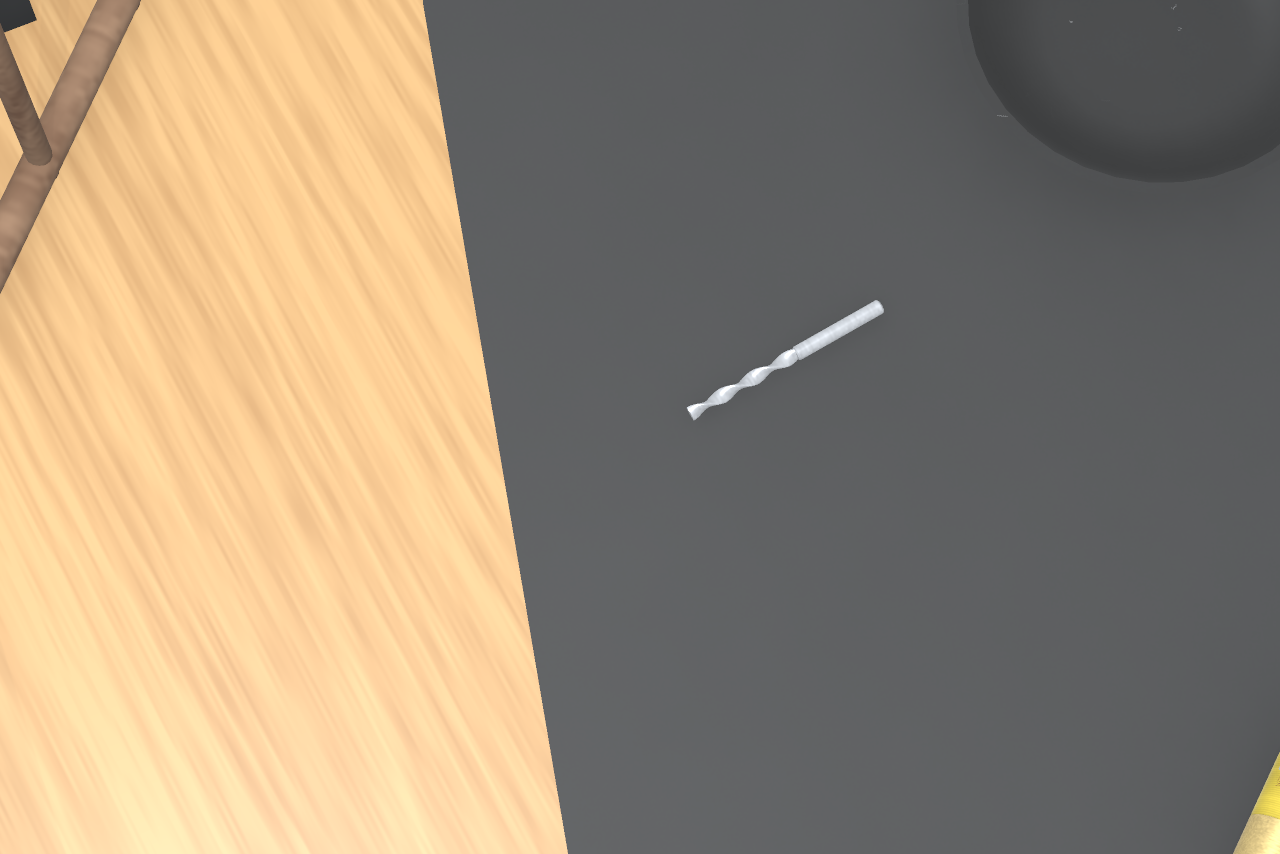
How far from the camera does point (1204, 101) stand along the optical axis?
0.878 metres

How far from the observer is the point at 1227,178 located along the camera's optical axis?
33.66 inches

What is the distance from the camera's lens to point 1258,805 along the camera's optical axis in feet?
2.660

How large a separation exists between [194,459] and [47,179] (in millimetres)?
83

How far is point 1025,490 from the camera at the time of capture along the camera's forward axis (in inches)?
33.41

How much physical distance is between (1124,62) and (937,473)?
12.2cm

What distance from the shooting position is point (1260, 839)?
0.804m

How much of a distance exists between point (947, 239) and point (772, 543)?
0.093 meters

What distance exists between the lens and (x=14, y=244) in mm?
858

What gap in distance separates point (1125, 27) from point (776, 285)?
0.116m

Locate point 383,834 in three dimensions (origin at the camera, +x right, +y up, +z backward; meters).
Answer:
(-0.062, -0.099, -0.820)

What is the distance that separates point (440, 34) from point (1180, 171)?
0.195 metres

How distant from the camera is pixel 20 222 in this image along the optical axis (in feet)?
2.818

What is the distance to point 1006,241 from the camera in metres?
0.870

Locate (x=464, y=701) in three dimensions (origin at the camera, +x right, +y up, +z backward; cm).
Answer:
(-4.3, -6.7, -83.1)

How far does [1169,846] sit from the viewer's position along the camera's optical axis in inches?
32.28

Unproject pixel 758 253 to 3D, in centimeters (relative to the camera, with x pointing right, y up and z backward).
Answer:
(3.0, 4.4, -86.8)

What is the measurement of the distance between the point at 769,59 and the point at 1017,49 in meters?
0.064
